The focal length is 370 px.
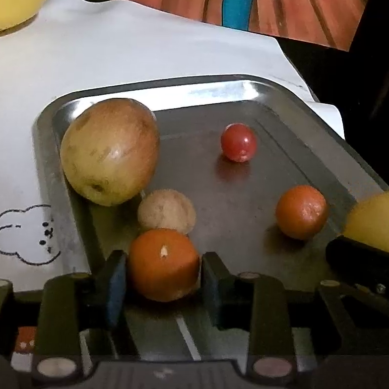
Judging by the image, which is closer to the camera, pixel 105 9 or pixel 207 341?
pixel 207 341

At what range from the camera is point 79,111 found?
0.247 meters

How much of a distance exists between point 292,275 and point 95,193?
4.31 inches

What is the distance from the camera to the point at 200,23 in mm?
466

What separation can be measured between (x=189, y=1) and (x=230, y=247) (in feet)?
2.206

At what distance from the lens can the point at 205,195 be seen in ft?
0.716

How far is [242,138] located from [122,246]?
0.105 m

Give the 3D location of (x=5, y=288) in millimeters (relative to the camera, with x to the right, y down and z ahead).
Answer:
(-50, 26, 88)

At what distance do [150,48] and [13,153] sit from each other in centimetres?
21.9

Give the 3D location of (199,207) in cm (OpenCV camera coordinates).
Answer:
(0.3, 0.8, 21.0)

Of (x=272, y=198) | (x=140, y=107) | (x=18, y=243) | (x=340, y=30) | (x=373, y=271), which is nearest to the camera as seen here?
(x=373, y=271)

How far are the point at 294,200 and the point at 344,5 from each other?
77.9 cm

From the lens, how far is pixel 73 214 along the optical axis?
174 mm

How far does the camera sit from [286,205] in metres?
0.195

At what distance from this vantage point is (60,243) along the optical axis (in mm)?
165

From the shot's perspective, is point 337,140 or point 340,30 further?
point 340,30

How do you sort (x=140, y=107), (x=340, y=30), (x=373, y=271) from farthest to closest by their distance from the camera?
(x=340, y=30)
(x=140, y=107)
(x=373, y=271)

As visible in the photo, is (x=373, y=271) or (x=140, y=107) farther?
(x=140, y=107)

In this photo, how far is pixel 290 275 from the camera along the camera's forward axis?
0.187 meters

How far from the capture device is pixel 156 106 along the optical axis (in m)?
0.271

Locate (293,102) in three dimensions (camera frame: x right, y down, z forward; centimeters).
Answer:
(8.3, -7.4, 28.8)

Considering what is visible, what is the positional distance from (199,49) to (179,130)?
18.2 cm

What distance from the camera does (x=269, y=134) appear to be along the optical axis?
0.273m
